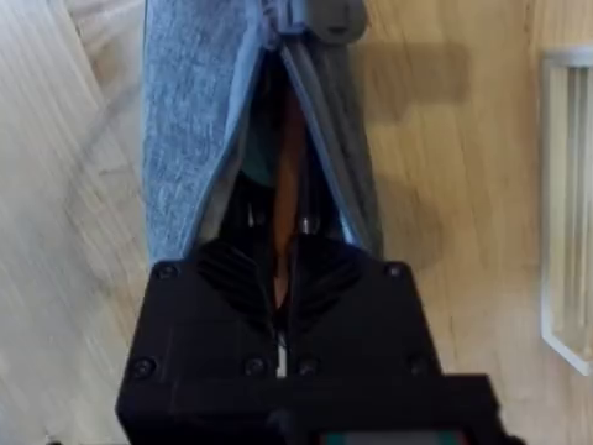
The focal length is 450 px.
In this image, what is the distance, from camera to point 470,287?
11.51 inches

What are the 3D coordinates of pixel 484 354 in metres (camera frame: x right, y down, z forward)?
(0.125, 0.088, 0.307)

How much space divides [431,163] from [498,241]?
0.068 meters

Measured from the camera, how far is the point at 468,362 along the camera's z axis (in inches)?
12.11

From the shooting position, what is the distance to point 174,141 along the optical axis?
0.200m

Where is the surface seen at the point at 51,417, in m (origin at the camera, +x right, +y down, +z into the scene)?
(-0.156, 0.124, 0.282)

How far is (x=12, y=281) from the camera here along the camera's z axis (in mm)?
256

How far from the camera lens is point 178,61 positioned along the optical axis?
0.179m

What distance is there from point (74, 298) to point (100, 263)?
0.090 ft

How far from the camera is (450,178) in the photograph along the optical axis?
27.1cm

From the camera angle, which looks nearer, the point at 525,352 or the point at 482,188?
the point at 482,188

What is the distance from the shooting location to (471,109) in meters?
0.261

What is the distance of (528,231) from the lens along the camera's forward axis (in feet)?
0.940

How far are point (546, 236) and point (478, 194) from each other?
2.06 inches

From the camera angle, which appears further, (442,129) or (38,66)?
(442,129)

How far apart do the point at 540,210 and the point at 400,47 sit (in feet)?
0.437

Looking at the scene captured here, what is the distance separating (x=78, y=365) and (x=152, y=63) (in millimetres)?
189

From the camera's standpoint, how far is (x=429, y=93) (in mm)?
256

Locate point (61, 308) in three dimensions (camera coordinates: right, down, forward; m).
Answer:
(-0.140, 0.051, 0.264)

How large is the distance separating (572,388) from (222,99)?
0.310 meters

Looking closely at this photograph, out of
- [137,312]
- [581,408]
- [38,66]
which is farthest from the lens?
[581,408]

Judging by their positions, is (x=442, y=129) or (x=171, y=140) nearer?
(x=171, y=140)

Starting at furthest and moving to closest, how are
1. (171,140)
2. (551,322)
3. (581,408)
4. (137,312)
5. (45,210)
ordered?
(581,408), (551,322), (137,312), (45,210), (171,140)
